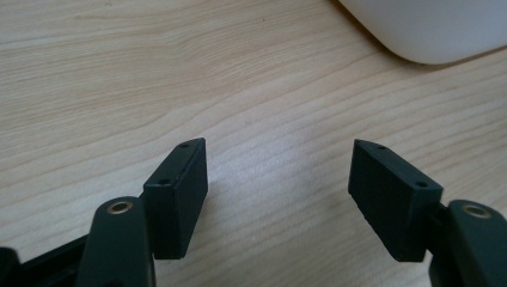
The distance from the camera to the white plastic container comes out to 0.13 meters.
